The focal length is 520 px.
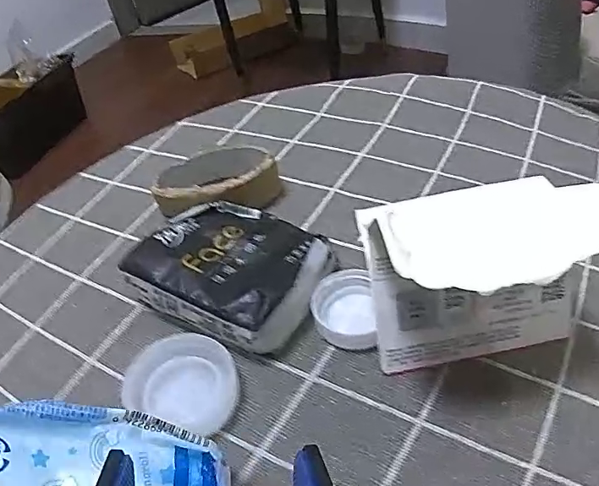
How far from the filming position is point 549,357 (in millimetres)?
168

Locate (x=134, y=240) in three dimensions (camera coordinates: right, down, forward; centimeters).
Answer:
(-8.0, -0.2, 24.4)

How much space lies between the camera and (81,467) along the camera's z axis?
111mm

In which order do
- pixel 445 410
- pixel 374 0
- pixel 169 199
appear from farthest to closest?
pixel 374 0, pixel 169 199, pixel 445 410

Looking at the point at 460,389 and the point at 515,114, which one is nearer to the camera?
the point at 460,389

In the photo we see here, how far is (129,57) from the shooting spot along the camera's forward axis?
1999mm

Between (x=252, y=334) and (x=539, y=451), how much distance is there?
10.4 cm

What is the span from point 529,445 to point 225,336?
111 millimetres

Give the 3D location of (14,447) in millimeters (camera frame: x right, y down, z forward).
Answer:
(-71, 50, 108)

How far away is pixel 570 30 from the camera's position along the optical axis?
2.183 feet

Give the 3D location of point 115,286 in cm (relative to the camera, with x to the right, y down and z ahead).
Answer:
(-8.2, 1.8, 22.1)

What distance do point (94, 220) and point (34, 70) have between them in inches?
58.33

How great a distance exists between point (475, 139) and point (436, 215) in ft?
0.49

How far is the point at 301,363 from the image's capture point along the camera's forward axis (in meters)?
0.18

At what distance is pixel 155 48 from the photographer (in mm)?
2016

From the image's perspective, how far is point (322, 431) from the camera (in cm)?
15.9

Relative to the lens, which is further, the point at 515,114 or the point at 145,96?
the point at 145,96

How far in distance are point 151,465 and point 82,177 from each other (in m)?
0.22

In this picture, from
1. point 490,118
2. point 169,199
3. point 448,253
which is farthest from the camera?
point 490,118

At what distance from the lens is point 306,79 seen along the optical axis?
60.14 inches

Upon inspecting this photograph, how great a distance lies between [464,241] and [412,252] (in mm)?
15

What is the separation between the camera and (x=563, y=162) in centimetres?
24.9

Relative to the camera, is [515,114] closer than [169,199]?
No
